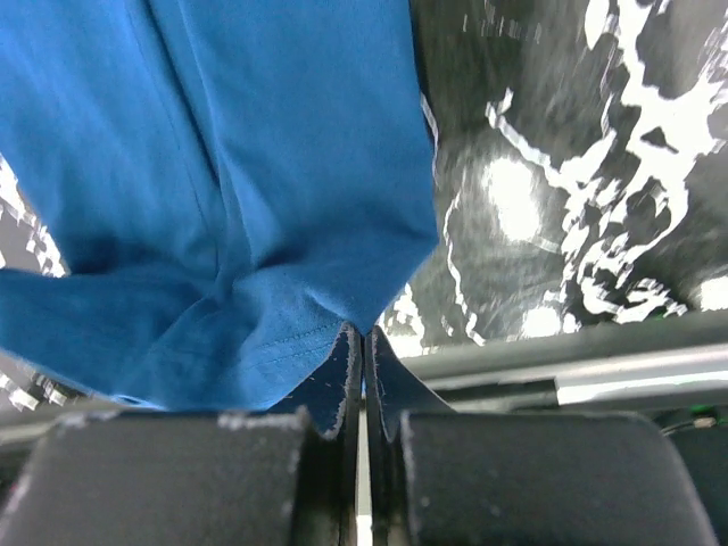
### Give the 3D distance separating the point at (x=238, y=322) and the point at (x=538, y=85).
~16.6cm

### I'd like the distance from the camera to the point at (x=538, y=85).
~17.0cm

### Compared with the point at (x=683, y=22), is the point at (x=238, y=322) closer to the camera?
no

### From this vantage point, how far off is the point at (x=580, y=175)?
~18.5cm

